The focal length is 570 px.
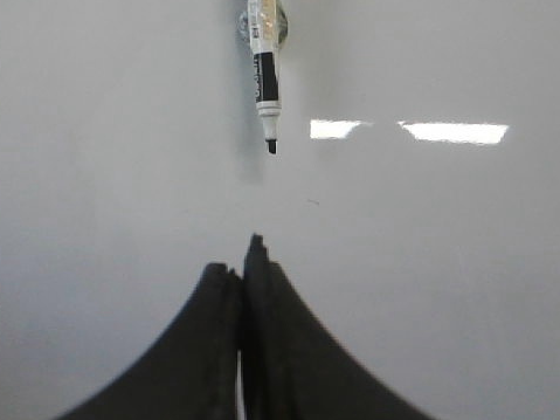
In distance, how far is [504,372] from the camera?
0.361 metres

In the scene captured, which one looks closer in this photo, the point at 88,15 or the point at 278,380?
the point at 278,380

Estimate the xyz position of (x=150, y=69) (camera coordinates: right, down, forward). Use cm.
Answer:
(-8.1, -8.7, 34.8)

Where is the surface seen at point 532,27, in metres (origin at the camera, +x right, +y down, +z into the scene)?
(0.152, -0.110, 0.351)

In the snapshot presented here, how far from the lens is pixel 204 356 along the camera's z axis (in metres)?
0.083

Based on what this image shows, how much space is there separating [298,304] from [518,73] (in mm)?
302

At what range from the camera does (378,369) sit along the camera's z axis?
358mm

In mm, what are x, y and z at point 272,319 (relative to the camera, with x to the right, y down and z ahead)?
(-1, 18, 96)

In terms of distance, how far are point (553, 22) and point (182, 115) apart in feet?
0.756

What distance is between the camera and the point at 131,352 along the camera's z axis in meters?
0.356

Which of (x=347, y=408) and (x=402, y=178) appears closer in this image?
(x=347, y=408)

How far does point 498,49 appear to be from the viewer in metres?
0.351

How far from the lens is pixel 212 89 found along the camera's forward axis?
349mm

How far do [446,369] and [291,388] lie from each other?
0.310m

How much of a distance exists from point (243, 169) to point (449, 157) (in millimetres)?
125

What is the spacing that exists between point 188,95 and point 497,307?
0.743ft

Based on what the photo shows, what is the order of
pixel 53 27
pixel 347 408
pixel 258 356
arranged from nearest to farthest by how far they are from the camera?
1. pixel 347 408
2. pixel 258 356
3. pixel 53 27

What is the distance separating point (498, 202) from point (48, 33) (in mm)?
295

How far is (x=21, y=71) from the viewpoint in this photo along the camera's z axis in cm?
34.6

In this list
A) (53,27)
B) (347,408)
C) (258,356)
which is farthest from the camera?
(53,27)

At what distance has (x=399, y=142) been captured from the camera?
35.3cm

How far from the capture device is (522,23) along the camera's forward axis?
1.151 feet
